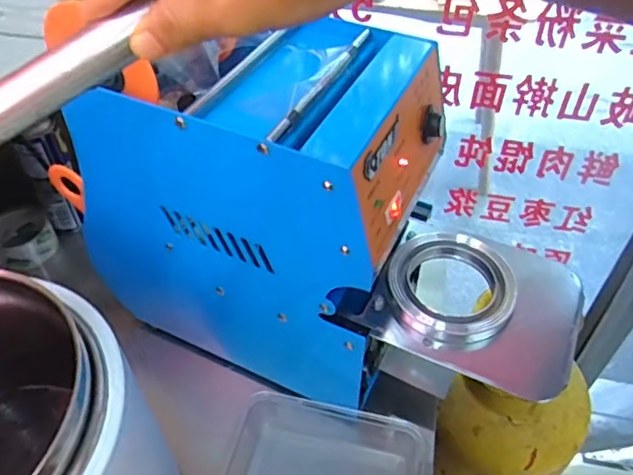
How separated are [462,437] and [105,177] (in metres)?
0.750

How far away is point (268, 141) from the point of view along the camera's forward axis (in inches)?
16.31

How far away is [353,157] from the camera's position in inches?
15.90

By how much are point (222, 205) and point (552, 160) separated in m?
0.640

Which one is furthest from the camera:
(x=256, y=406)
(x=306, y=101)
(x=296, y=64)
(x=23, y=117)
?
(x=256, y=406)

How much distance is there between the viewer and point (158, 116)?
449 millimetres

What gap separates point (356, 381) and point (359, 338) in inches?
3.42

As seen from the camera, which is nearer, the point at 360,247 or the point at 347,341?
the point at 360,247

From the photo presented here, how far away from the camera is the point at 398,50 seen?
484 millimetres

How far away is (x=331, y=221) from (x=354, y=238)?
23mm

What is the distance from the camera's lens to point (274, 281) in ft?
1.750

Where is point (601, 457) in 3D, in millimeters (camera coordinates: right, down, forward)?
(741, 572, 1437)

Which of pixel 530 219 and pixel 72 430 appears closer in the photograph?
pixel 72 430

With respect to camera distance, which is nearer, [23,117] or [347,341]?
[23,117]

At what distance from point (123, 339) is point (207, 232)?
0.357 m

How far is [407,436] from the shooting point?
61.0 centimetres

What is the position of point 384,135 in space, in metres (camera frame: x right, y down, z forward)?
(0.053, -0.081, 0.435)

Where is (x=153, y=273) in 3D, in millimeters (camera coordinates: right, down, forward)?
(-183, 40, 632)

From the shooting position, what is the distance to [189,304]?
0.648 metres

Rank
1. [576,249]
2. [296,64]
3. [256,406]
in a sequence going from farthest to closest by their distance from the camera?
[576,249]
[256,406]
[296,64]

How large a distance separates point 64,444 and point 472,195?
0.796m

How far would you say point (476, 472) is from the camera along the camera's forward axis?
99.1 cm

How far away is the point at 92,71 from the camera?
239 millimetres
